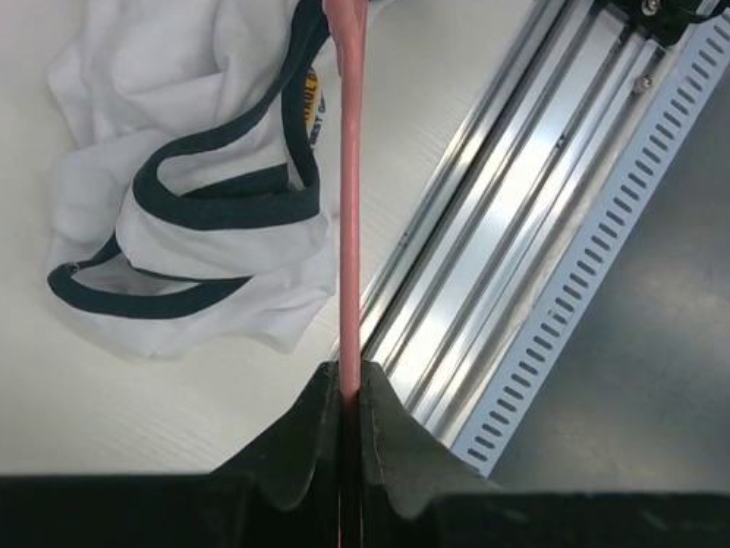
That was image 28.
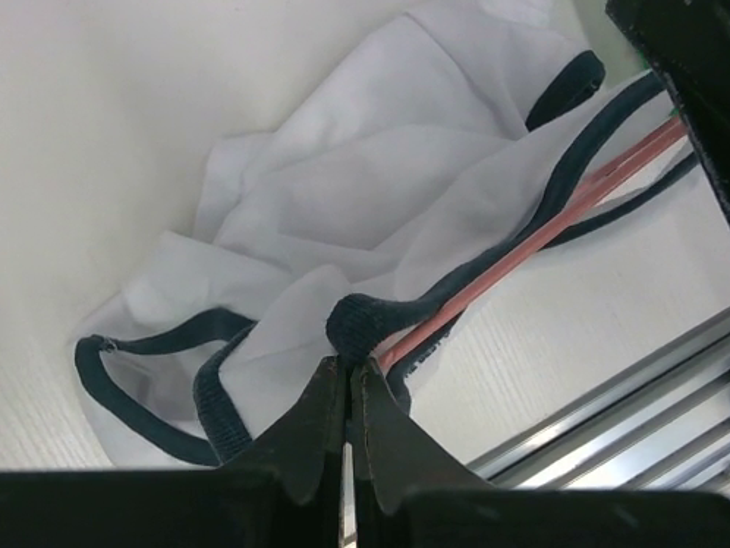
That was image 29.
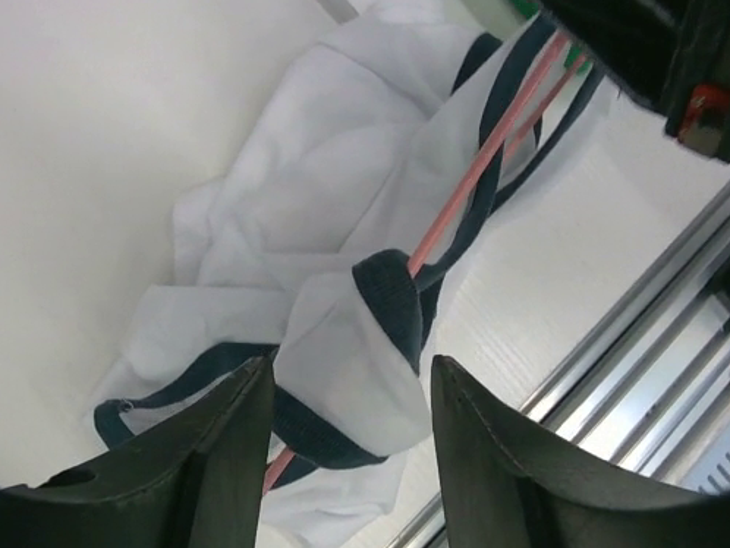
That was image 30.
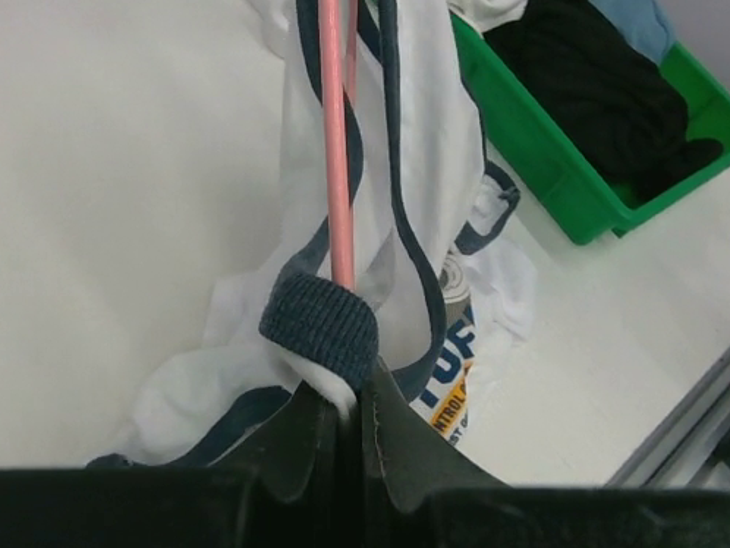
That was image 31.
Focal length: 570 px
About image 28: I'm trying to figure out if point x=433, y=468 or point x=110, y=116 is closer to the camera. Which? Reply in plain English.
Point x=433, y=468 sits closer.
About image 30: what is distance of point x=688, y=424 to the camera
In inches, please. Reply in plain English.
Around 15.9 in.
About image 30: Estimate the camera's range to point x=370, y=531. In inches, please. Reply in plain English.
It's about 13.7 in away.
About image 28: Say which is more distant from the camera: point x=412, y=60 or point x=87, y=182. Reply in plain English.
Point x=412, y=60, by depth.
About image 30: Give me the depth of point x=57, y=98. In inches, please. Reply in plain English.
Looks like 13.8 in.
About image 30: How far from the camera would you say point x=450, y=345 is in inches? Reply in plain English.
Approximately 14.9 in.
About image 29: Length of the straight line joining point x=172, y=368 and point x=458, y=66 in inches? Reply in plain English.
About 9.0 in, straight-line.
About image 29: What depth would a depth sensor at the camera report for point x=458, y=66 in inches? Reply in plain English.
Estimated at 12.3 in.
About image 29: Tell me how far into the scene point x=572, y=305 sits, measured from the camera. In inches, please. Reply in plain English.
Looks like 15.0 in.
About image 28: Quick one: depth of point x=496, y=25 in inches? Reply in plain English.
Around 16.3 in.
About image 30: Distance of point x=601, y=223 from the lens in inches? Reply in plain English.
Roughly 16.5 in from the viewpoint.
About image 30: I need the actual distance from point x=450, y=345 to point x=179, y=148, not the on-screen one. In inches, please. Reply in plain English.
8.5 in or so.
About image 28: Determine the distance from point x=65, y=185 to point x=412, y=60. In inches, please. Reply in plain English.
Close to 9.5 in.
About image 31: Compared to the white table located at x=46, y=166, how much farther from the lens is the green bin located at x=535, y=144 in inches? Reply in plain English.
By about 4.2 in.
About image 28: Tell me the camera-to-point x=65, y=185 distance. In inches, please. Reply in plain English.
It's 12.9 in away.
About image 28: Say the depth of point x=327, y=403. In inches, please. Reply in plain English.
I'd say 4.2 in.
